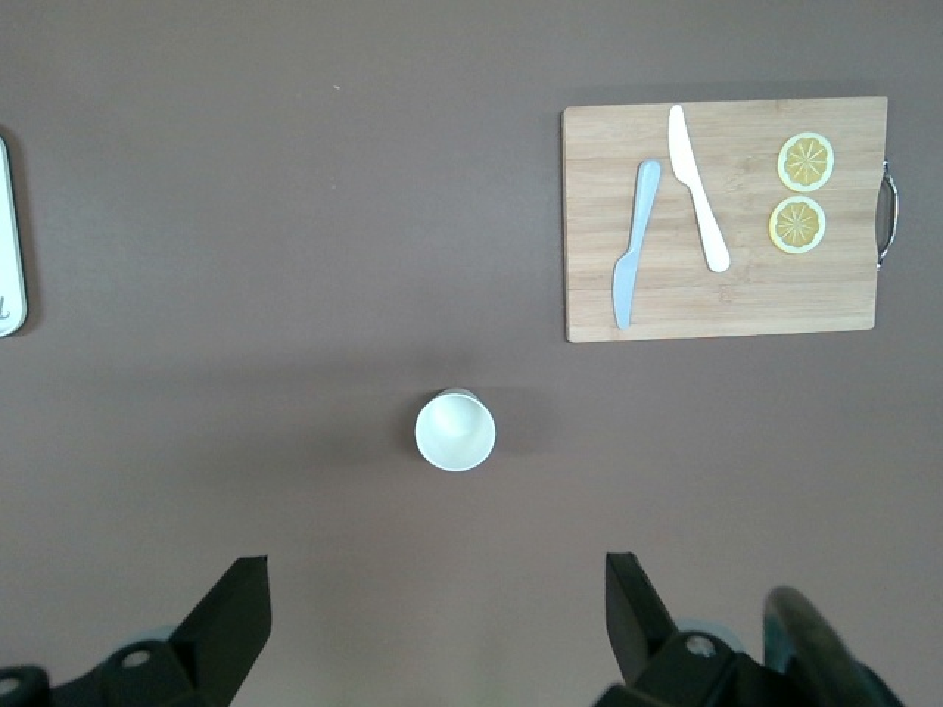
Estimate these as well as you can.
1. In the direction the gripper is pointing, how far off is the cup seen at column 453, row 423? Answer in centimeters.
Roughly 43.3 centimeters.
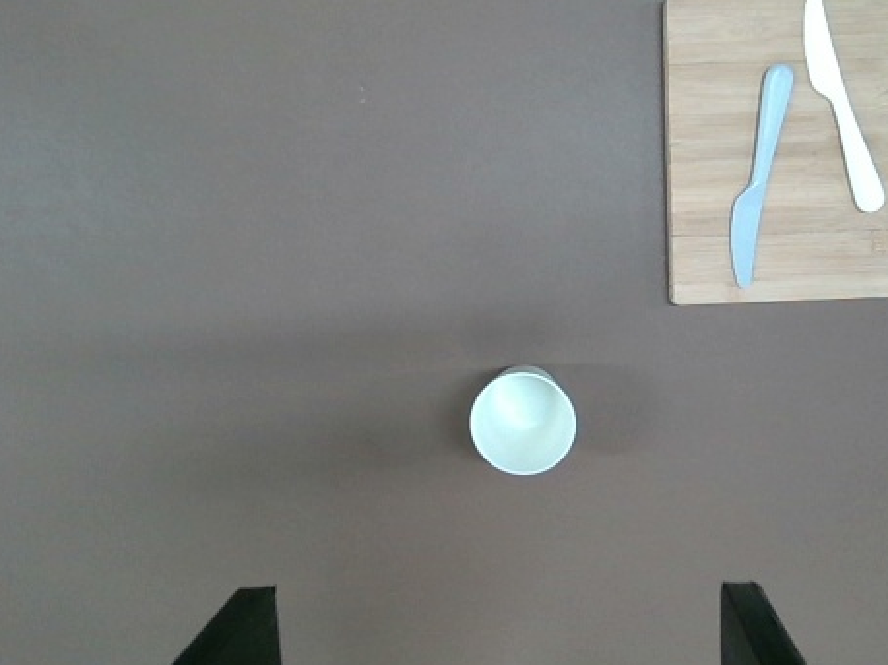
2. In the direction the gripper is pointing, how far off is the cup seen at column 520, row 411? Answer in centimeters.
Roughly 43.3 centimeters.
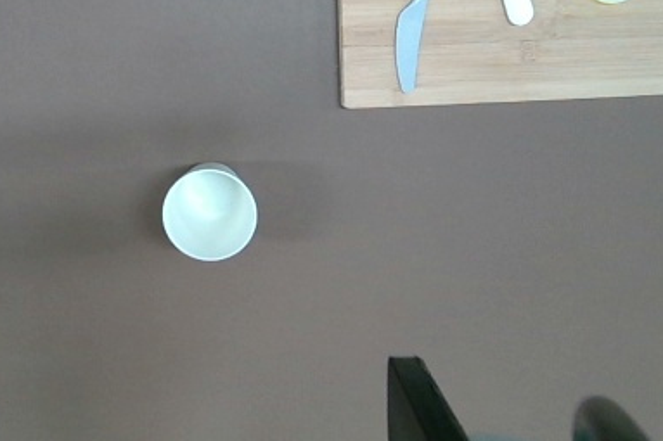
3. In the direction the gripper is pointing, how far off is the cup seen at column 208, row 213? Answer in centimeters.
Roughly 42.7 centimeters.
